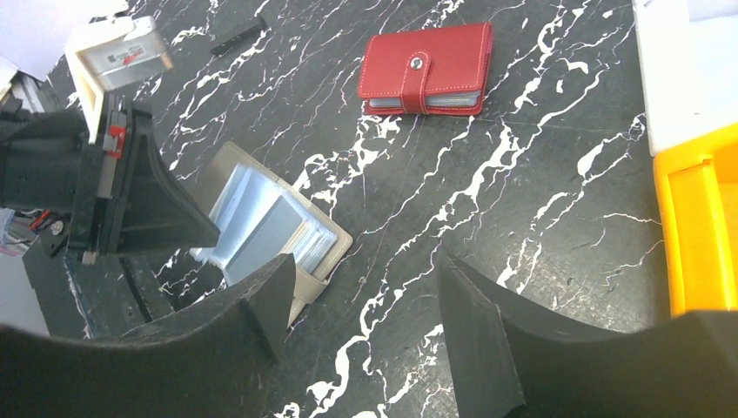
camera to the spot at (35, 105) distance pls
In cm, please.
62.6
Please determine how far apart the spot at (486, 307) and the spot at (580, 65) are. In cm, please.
27.3
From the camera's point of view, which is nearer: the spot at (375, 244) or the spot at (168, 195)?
spot at (168, 195)
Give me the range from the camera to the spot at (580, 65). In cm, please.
28.5
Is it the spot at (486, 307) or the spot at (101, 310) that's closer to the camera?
spot at (486, 307)
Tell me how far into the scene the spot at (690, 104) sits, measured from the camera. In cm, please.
20.9
